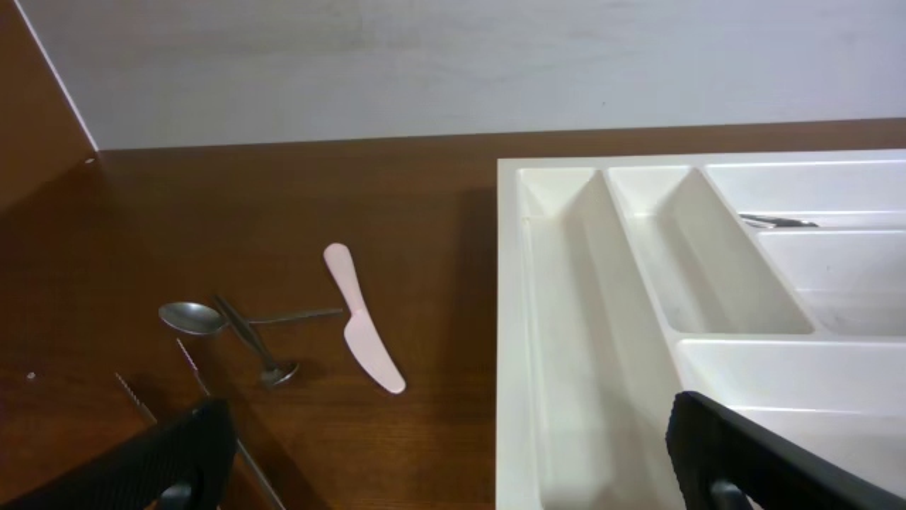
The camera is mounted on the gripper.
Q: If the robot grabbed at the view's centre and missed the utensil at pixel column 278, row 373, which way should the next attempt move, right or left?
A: left
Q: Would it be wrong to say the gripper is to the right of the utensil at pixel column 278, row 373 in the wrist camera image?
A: no
